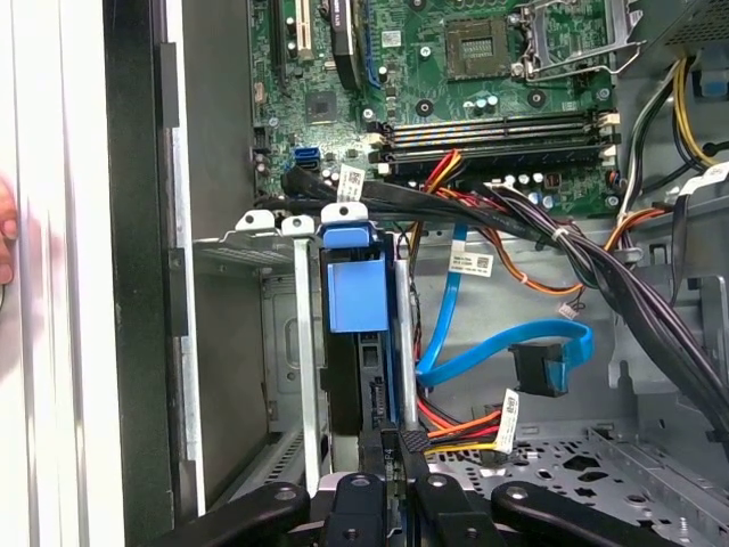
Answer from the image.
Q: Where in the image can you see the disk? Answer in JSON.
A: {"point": [355, 291]}
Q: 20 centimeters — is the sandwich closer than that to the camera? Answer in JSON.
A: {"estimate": null}
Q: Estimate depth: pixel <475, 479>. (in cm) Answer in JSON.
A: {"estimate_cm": 25.3}
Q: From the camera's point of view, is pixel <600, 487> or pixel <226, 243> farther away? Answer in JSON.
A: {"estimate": "pixel <600, 487>"}
